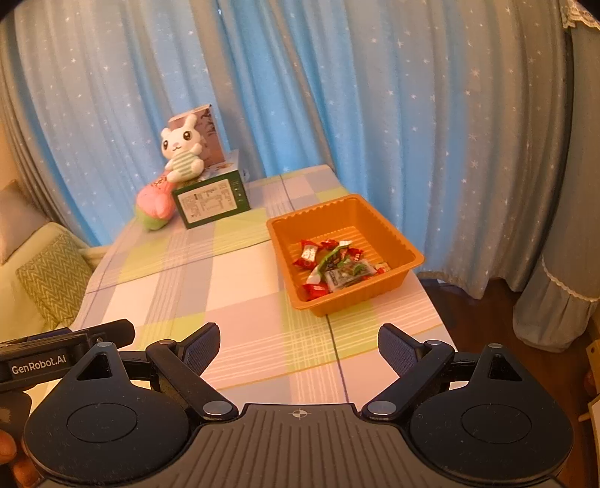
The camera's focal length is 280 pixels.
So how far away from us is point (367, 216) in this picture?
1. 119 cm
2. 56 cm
2. 56 cm
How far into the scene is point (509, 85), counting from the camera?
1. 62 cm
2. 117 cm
1. 62 cm
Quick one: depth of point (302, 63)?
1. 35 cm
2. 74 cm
2. 74 cm
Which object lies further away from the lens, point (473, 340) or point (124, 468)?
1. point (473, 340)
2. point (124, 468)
1. point (473, 340)
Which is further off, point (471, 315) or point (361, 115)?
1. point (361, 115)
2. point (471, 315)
2. point (471, 315)
